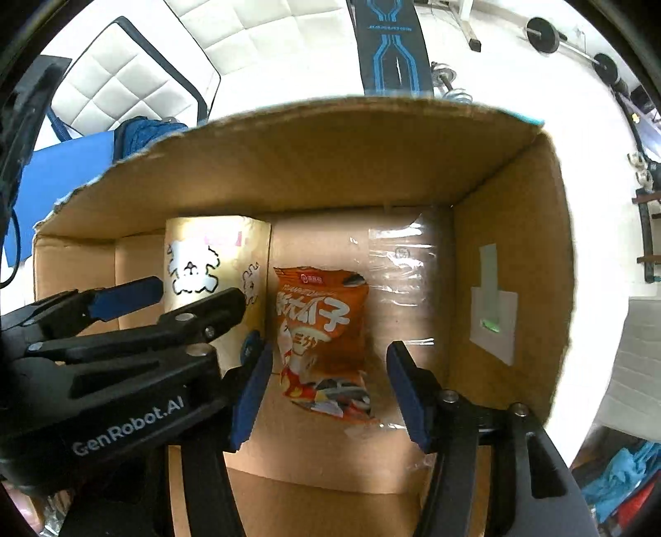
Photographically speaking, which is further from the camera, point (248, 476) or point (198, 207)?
point (248, 476)

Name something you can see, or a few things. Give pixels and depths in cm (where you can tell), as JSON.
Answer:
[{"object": "orange sunflower-seed snack bag", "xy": [326, 338], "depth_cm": 12.7}, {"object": "taped paper label", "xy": [493, 313]}]

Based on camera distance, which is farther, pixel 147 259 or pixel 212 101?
pixel 212 101

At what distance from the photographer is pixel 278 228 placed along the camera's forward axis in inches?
6.60

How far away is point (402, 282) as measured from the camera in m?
0.16

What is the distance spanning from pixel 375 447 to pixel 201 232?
0.19m

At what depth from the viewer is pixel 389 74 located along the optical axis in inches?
26.29

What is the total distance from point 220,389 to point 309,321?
6.5cm

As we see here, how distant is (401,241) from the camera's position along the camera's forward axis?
0.16 m

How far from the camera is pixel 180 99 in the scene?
462 millimetres

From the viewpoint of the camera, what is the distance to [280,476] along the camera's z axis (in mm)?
179

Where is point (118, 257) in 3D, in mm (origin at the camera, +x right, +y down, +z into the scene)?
(-217, -24, 194)

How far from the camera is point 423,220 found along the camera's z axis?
0.505 ft

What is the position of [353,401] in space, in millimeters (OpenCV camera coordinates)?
(12, 63, 124)

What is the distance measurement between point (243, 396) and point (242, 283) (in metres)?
0.08

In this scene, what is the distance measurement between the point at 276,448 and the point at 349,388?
11.3 cm

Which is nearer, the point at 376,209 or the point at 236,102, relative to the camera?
the point at 376,209

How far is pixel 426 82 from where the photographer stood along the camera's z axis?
0.65 m
